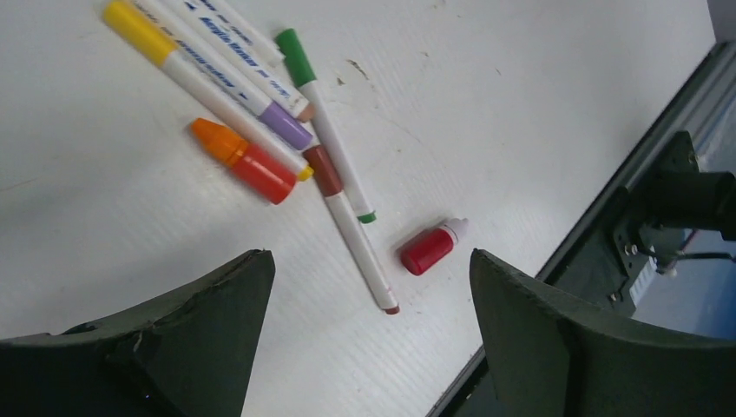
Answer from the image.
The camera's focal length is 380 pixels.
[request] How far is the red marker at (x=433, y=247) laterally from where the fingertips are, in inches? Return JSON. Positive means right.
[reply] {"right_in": 1.7}
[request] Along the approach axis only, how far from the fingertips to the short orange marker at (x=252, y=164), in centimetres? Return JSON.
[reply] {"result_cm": 6.0}
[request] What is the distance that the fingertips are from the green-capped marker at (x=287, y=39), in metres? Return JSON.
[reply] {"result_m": 0.135}
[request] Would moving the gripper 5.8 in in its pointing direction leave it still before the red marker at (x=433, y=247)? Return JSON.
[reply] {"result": false}
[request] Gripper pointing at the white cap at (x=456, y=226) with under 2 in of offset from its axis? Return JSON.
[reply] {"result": false}
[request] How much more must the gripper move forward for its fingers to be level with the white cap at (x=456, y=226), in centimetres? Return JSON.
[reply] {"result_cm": 8.5}
